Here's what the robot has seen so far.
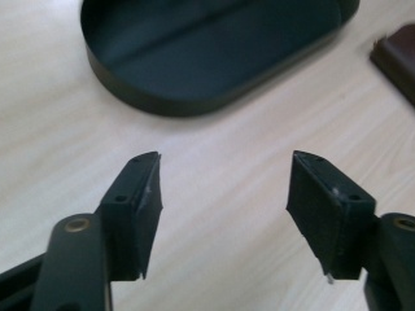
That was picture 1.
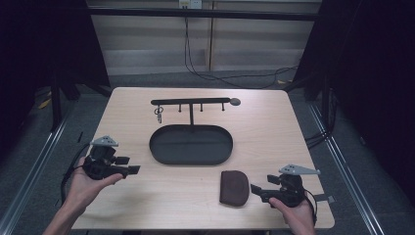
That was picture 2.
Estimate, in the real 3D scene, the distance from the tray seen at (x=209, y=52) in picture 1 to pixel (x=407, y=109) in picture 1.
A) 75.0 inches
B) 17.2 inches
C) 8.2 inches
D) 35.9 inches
C) 8.2 inches
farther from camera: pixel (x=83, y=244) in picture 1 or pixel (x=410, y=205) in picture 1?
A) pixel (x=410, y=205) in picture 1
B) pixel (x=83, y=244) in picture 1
A) pixel (x=410, y=205) in picture 1
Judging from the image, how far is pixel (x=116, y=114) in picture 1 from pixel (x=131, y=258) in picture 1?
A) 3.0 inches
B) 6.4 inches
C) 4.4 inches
B) 6.4 inches
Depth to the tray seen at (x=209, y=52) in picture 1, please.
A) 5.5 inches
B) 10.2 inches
B) 10.2 inches
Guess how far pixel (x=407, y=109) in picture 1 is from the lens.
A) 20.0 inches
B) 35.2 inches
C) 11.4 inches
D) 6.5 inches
C) 11.4 inches
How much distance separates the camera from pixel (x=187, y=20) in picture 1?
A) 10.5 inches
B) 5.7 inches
A) 10.5 inches
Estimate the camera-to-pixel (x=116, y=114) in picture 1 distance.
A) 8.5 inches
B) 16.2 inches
A) 8.5 inches
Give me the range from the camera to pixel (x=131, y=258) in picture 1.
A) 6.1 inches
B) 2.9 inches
B) 2.9 inches
